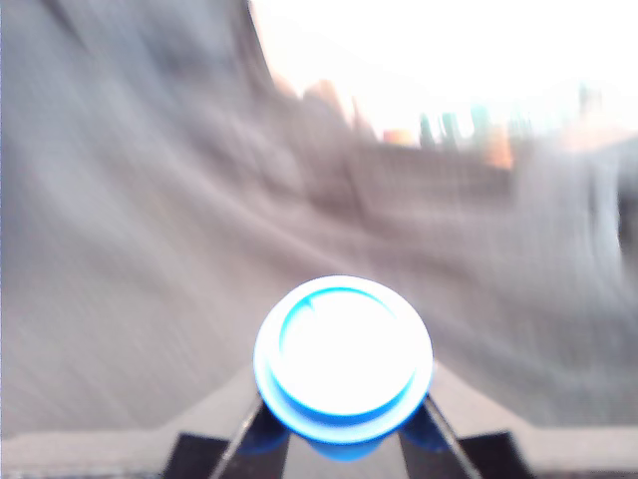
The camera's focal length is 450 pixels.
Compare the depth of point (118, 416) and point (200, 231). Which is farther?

Point (200, 231), I'd say.

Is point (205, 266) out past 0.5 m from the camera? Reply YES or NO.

NO.

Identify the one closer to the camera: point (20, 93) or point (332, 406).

The closer one is point (332, 406).

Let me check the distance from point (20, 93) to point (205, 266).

I get 0.210 m.

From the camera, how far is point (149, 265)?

0.346 m from the camera.

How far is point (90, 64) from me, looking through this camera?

That's 0.384 m.

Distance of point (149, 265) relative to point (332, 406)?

~0.300 m

